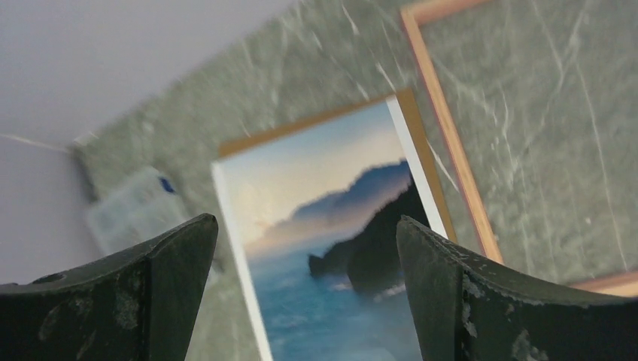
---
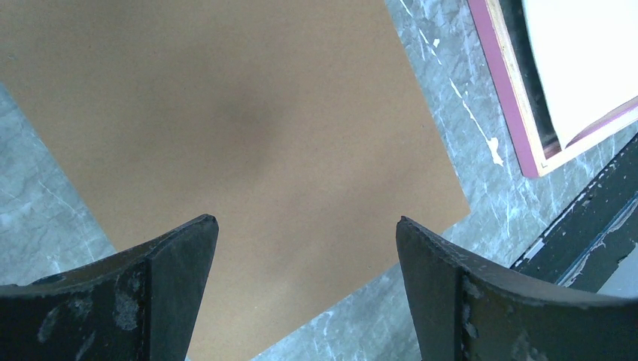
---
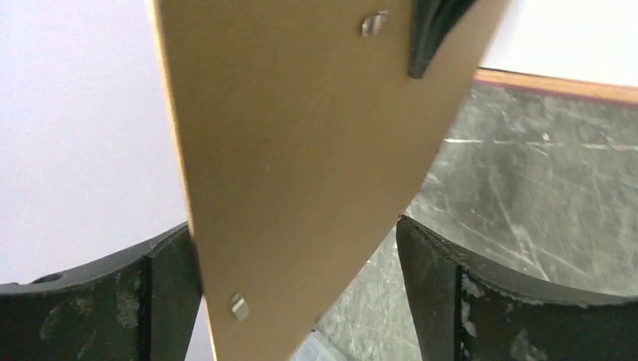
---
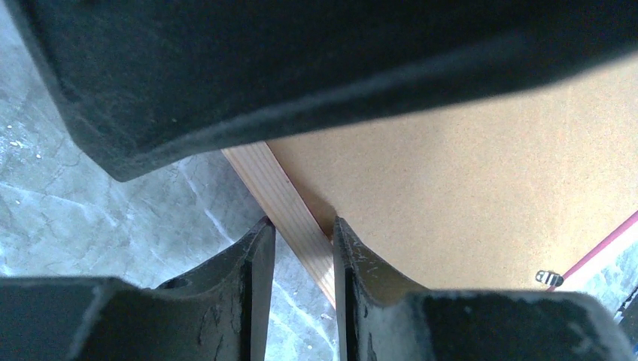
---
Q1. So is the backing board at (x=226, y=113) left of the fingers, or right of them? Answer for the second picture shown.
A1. Left.

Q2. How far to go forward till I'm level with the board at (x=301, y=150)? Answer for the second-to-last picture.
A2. 1.4 centimetres.

